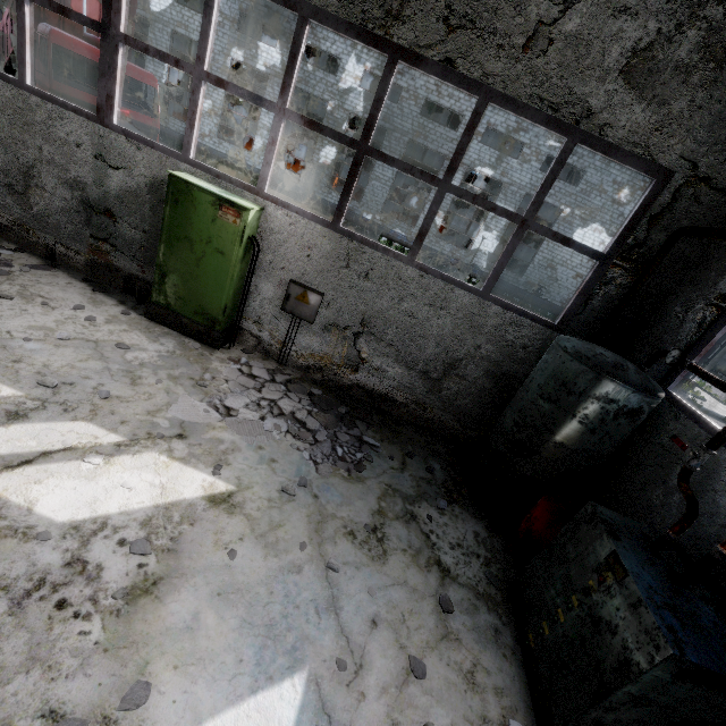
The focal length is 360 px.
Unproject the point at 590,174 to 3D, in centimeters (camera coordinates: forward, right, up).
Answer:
(2442, 1530, 1271)

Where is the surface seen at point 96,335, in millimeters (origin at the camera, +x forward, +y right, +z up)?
(5508, -4036, 422)

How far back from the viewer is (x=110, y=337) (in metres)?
5.59

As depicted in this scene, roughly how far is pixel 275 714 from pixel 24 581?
7.04 feet

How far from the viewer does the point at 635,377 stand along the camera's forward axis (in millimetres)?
4383

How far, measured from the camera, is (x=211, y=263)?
5.84 m

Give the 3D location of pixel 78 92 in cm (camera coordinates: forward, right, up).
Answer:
(1073, -840, 800)

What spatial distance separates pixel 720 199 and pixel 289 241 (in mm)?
6060

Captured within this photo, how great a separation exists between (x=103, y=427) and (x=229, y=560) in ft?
7.17

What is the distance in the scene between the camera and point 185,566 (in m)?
3.28

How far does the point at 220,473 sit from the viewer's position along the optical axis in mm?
4254

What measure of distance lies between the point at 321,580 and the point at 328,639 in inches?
20.3

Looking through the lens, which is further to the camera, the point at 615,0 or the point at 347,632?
the point at 615,0

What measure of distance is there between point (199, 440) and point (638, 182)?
31137 millimetres

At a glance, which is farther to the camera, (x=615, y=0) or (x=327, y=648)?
(x=615, y=0)

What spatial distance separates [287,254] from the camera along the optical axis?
238 inches

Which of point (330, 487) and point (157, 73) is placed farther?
point (157, 73)

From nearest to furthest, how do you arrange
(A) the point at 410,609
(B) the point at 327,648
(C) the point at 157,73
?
(B) the point at 327,648
(A) the point at 410,609
(C) the point at 157,73

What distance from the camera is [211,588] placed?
3219 millimetres

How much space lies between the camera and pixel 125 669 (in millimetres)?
2572

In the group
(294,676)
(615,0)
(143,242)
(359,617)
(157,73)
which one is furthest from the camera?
(157,73)

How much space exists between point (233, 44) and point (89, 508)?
106ft

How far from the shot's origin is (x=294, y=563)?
146 inches
